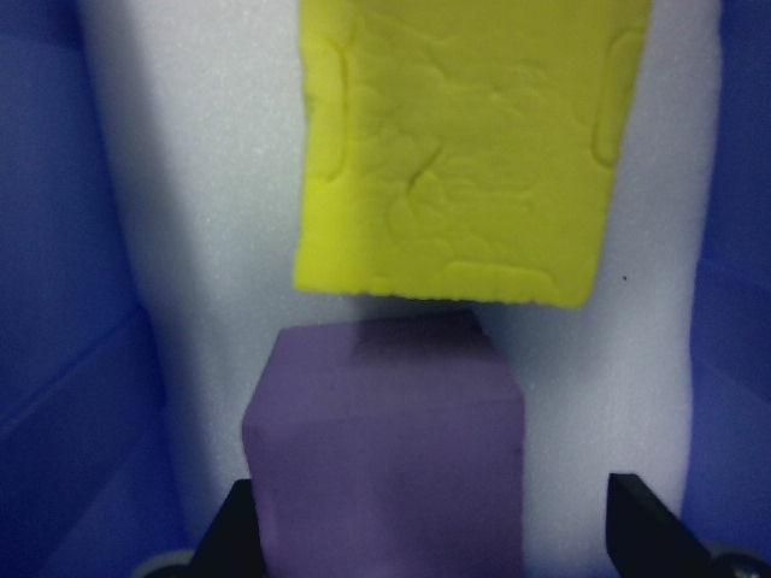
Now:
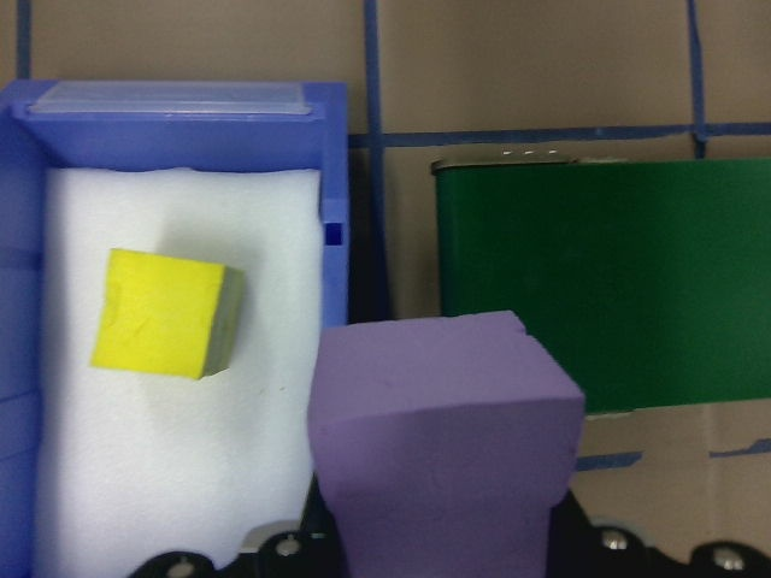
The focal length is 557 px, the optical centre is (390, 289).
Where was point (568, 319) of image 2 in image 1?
out of view
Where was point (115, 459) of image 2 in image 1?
hidden
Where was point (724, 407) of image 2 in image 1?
out of view
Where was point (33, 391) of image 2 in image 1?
[130, 317]
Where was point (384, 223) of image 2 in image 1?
out of view
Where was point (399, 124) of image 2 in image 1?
out of view
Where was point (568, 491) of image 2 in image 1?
on the gripper
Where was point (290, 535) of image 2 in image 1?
on the gripper
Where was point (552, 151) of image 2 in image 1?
out of view
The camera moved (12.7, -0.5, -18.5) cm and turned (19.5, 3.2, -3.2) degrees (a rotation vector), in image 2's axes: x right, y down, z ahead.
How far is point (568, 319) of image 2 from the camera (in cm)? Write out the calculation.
Same point in image 1: out of view, so can't triangulate
Estimated depth ≈ 33.1 cm
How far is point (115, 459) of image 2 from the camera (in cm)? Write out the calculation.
Same point in image 1: hidden, so can't triangulate
Estimated depth ≈ 34.0 cm
